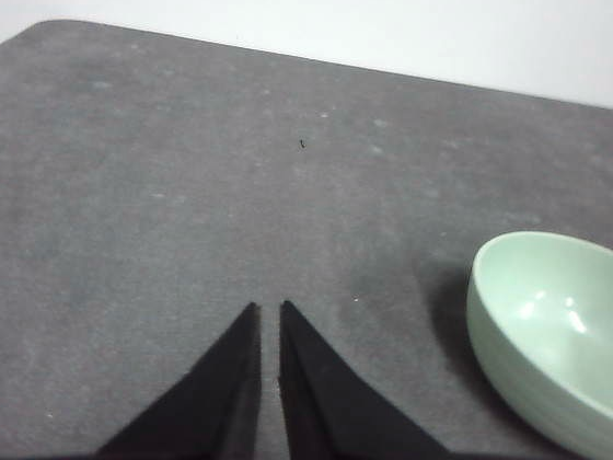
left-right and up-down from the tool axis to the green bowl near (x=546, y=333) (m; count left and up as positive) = -0.163, -0.109
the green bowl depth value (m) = 0.298
